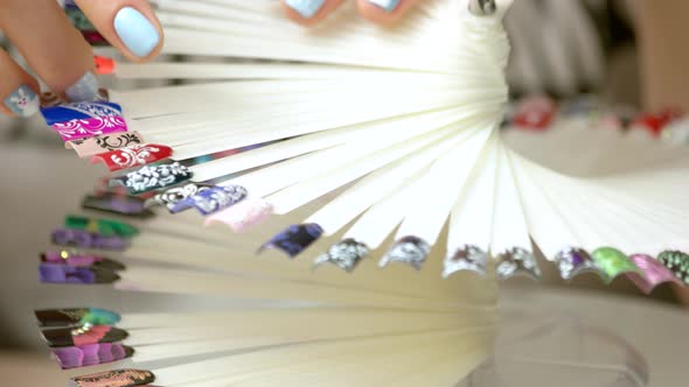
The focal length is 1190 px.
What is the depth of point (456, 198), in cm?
31.7
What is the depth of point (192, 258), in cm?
36.9
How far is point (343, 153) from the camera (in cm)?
33.2
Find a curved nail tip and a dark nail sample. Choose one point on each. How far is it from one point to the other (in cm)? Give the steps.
Curved nail tip: pixel (76, 317), depth ≈ 34.3 cm
Dark nail sample: pixel (83, 336), depth ≈ 33.4 cm
Offset across the image ≈ 0.6 cm
Depth offset = 34.3 - 33.4 = 0.9 cm
Total distance = √(offset across the image² + depth offset²) = √(0.6² + 0.9²) = 1.1 cm
